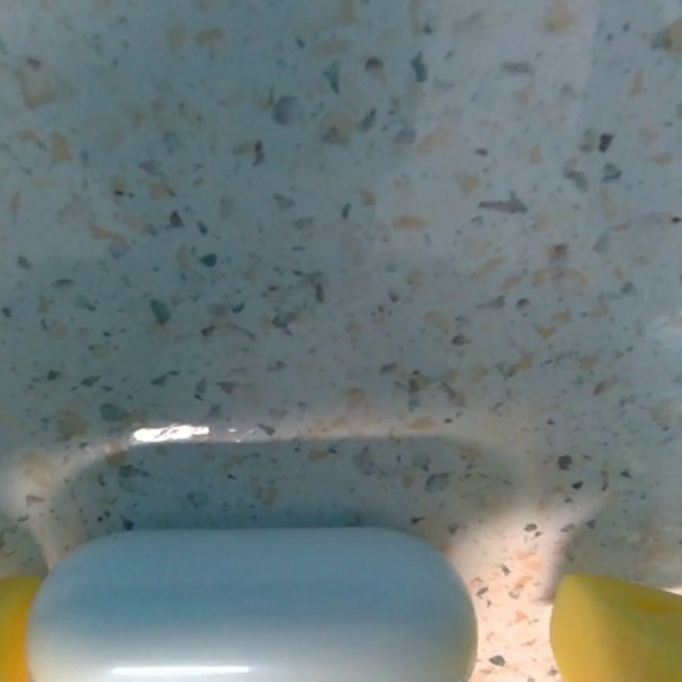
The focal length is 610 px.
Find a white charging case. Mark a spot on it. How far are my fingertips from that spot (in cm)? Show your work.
Where the fingertips would meet: pixel (302, 606), depth ≈ 9.3 cm
White charging case: pixel (200, 637), depth ≈ 7.3 cm
Ahead = object depth - fingertip depth = 7.3 - 9.3 = -2.0 cm
Right of the fingertips ≈ -1.3 cm
Down from the fingertips ≈ -0.4 cm
Total distance = √(ahead² + right² + down²) = √((-2.0)² + (-1.3)² + (-0.4)²) = 2.4 cm
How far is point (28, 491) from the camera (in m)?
0.085
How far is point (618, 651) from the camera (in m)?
0.076
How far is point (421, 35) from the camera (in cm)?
6.1
